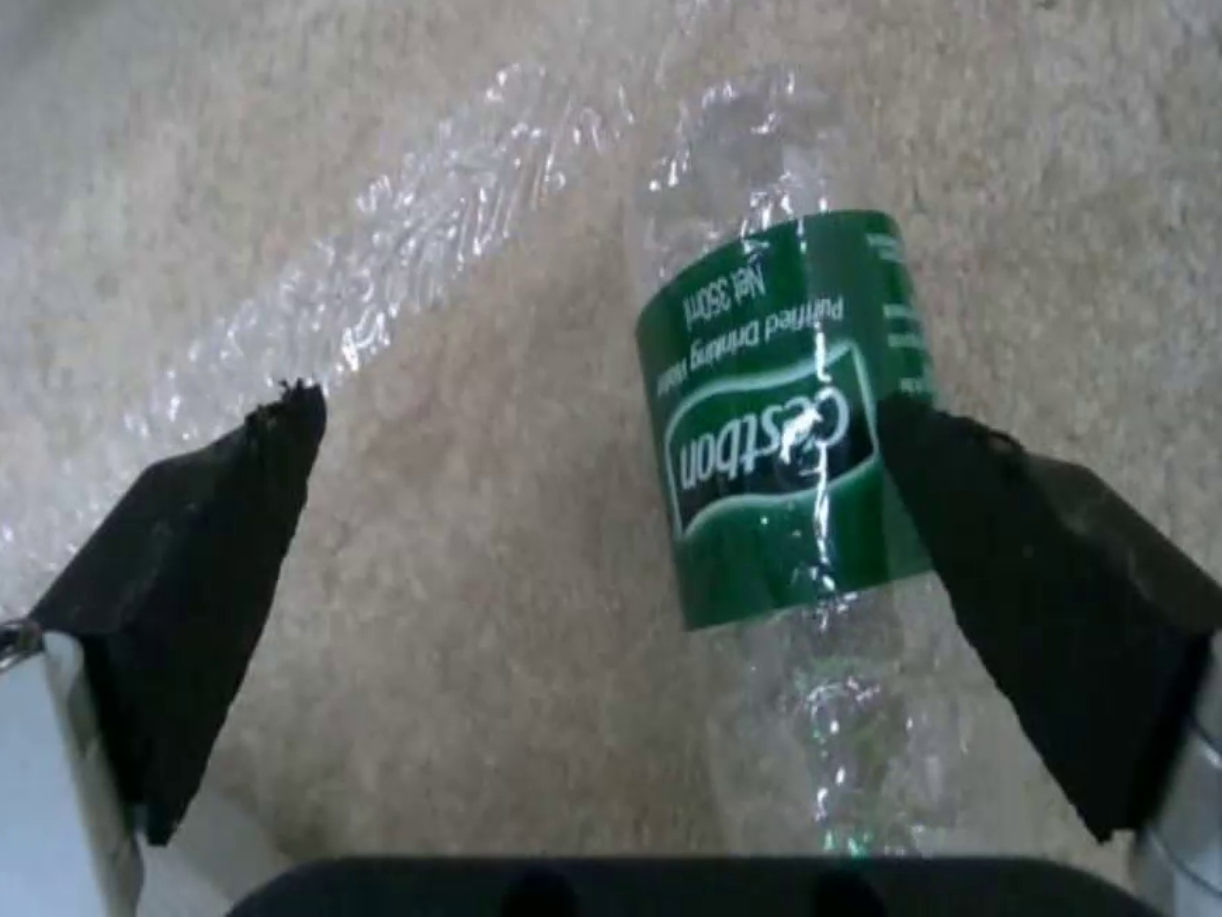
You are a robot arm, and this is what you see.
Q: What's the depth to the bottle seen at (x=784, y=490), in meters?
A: 0.120m
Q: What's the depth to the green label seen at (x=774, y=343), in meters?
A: 0.125m
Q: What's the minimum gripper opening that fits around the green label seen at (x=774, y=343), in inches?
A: 2.1in
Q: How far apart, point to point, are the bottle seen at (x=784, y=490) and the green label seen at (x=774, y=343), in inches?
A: 0.8in
